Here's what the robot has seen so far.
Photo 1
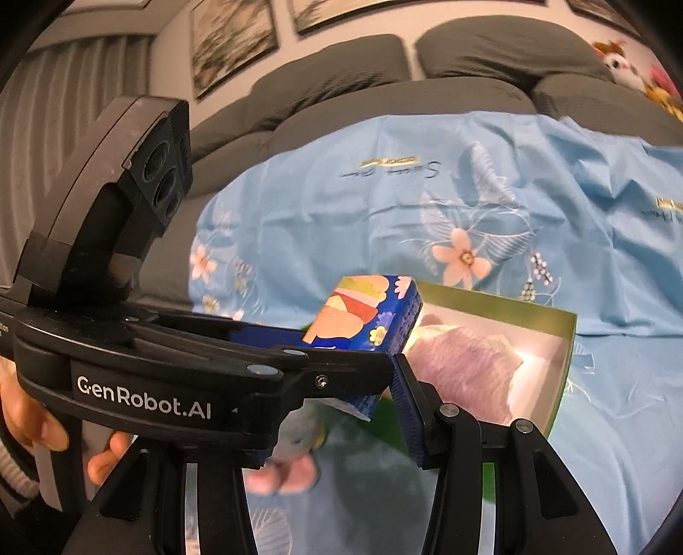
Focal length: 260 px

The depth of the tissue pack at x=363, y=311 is 13 cm.
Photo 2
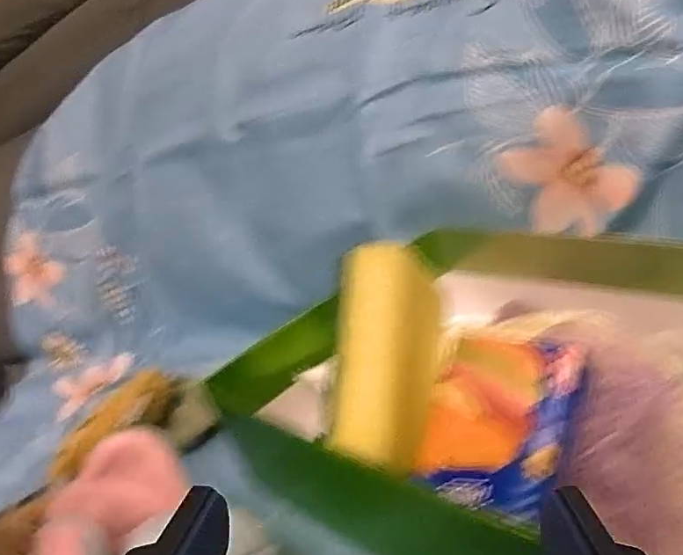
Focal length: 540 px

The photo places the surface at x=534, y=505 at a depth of 15 cm.
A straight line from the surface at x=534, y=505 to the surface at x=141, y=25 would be 74 cm long.
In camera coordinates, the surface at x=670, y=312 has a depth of 26 cm.
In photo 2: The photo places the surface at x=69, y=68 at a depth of 74 cm.
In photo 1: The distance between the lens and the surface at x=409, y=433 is 7 cm.
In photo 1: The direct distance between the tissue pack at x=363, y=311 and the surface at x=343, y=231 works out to 32 cm.
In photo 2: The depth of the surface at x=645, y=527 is 12 cm.
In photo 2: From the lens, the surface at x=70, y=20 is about 75 cm away.
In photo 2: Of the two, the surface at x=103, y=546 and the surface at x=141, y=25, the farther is the surface at x=141, y=25.
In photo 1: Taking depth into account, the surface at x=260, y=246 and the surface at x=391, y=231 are 29 cm apart.
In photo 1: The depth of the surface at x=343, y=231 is 43 cm.
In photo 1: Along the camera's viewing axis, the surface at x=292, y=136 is 61 cm out.
